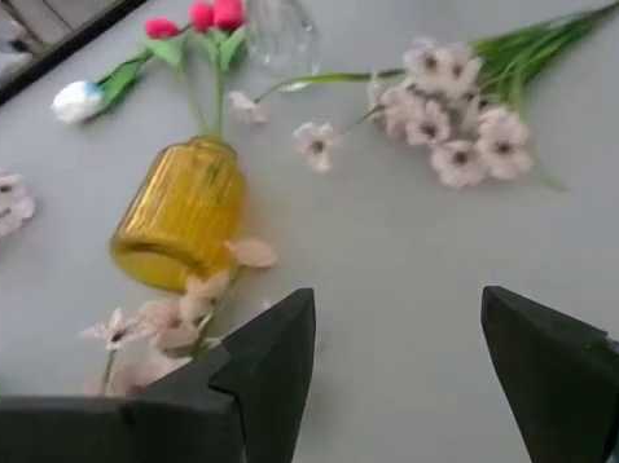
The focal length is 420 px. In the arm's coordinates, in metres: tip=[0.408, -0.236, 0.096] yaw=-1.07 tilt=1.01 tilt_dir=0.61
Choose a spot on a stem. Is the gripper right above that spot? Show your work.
Stem: at (237, 276)
Going straight down, the gripper lands at: (418, 413)
Gap right in the image ~ -0.102 m
Gap up in the image ~ 0.086 m
Image right, in the arm's axes = (cos(yaw), sin(yaw)) = (cos(-1.07), sin(-1.07)) = (0.480, -0.877)
Image up, in the arm's axes = (-sin(yaw), cos(yaw)) = (0.877, 0.480)
Move = gap right * image right + gap up * image up = -0.102 * (0.480, -0.877) + 0.086 * (0.877, 0.480) = (0.026, 0.131) m
New position = tip + move = (0.408, -0.236) + (0.026, 0.131) = (0.434, -0.105) m
Length of the move = sqrt(0.026**2 + 0.131**2) = 0.134 m
Lined up (within 0.02 m)? 0.134 >= 0.02, so no
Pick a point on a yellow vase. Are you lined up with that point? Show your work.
Yellow vase: at (176, 226)
Going straight down, the gripper lands at: (418, 413)
Gap right in the image ~ -0.119 m
Gap up in the image ~ 0.089 m
Image right, in the arm's axes = (cos(yaw), sin(yaw)) = (cos(-1.07), sin(-1.07)) = (0.480, -0.877)
Image up, in the arm's axes = (-sin(yaw), cos(yaw)) = (0.877, 0.480)
Move = gap right * image right + gap up * image up = -0.119 * (0.480, -0.877) + 0.089 * (0.877, 0.480) = (0.021, 0.147) m
New position = tip + move = (0.408, -0.236) + (0.021, 0.147) = (0.429, -0.089) m
Length of the move = sqrt(0.021**2 + 0.147**2) = 0.148 m
Lined up (within 0.02 m)? 0.148 >= 0.02, so no
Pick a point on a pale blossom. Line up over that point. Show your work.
Pale blossom: at (315, 137)
Going straight down, the gripper lands at: (418, 413)
Gap right in the image ~ -0.050 m
Gap up in the image ~ 0.162 m
Image right, in the arm's axes = (cos(yaw), sin(yaw)) = (cos(-1.07), sin(-1.07)) = (0.480, -0.877)
Image up, in the arm's axes = (-sin(yaw), cos(yaw)) = (0.877, 0.480)
Move = gap right * image right + gap up * image up = -0.050 * (0.480, -0.877) + 0.162 * (0.877, 0.480) = (0.118, 0.122) m
New position = tip + move = (0.408, -0.236) + (0.118, 0.122) = (0.526, -0.114) m
Length of the move = sqrt(0.118**2 + 0.122**2) = 0.170 m
Lined up before moving (within 0.02 m)? 0.170 >= 0.02, so no
